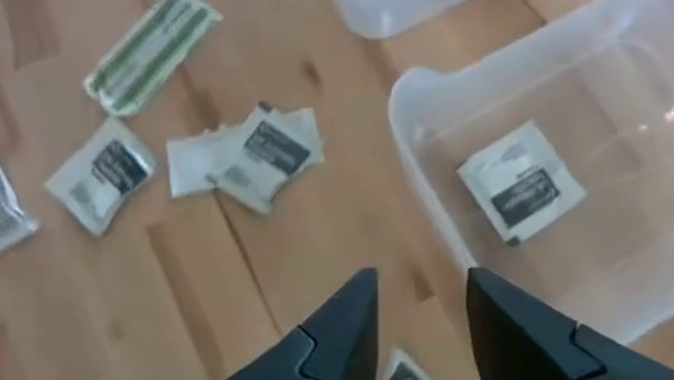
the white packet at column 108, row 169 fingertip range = 24 centimetres
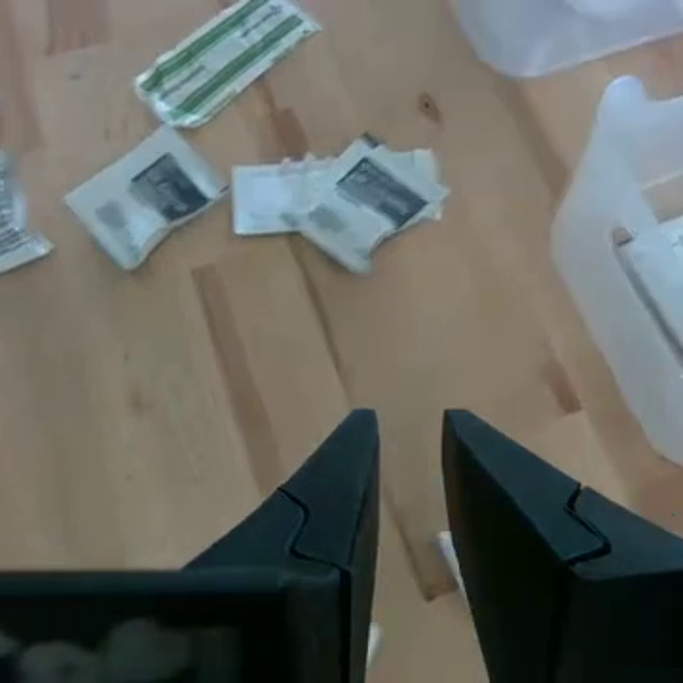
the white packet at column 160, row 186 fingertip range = 21 centimetres
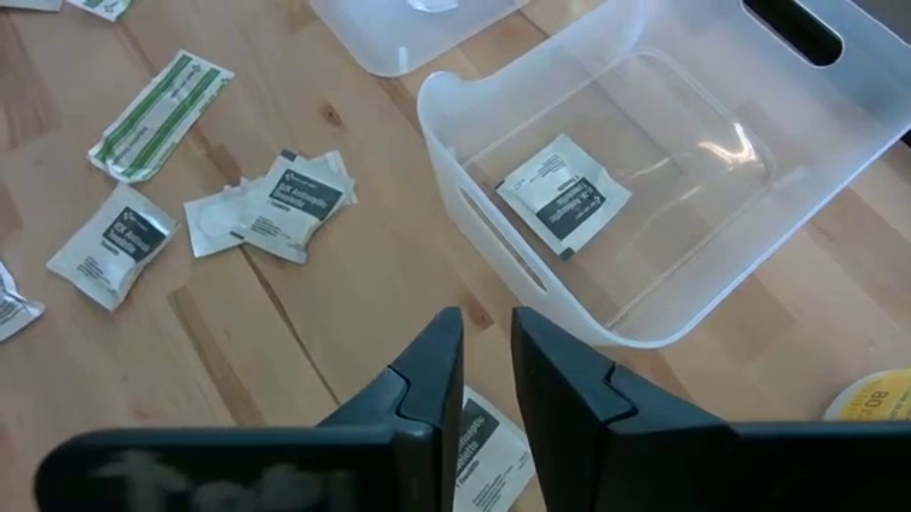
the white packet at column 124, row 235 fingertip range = 23 centimetres
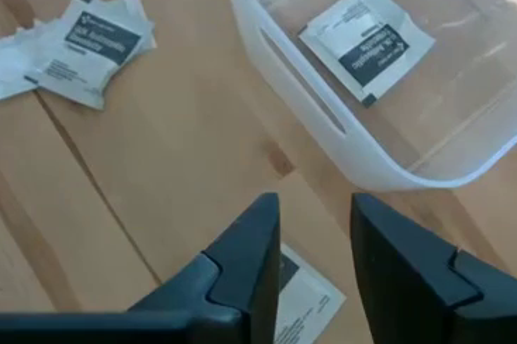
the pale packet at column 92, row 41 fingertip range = 19 centimetres
